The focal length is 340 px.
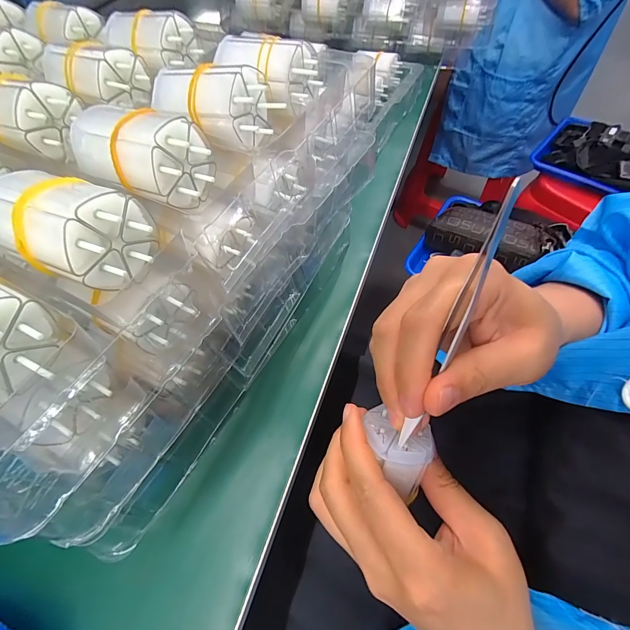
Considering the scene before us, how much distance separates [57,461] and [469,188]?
171.7cm

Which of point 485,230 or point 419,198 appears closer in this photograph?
point 485,230

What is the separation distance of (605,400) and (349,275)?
19.9cm

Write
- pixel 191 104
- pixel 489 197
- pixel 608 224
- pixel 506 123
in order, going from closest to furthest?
pixel 191 104, pixel 608 224, pixel 506 123, pixel 489 197

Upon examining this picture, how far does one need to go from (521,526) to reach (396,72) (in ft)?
1.717

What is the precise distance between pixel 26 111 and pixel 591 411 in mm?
344

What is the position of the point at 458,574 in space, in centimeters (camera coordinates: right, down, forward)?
(6.1, 11.1, 14.4)

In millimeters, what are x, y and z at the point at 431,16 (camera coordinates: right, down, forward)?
(163, -416, 471)

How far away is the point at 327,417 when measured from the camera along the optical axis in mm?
383

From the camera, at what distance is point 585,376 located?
19.4 centimetres

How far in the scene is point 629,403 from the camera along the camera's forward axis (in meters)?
0.169

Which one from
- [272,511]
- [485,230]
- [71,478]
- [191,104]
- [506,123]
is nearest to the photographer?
[71,478]

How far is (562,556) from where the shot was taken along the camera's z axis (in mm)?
185

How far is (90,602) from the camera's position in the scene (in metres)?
0.187

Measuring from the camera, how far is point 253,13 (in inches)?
21.19

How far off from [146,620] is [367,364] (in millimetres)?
285

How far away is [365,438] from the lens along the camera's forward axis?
16.8 centimetres

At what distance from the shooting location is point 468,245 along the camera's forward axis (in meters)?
0.594

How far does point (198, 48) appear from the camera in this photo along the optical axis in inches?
9.52

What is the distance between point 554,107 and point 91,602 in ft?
4.380

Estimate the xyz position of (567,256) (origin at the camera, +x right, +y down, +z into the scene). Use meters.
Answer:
(0.184, -0.043, 0.246)

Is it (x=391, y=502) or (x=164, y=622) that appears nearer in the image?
(x=391, y=502)

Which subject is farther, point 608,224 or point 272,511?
point 608,224
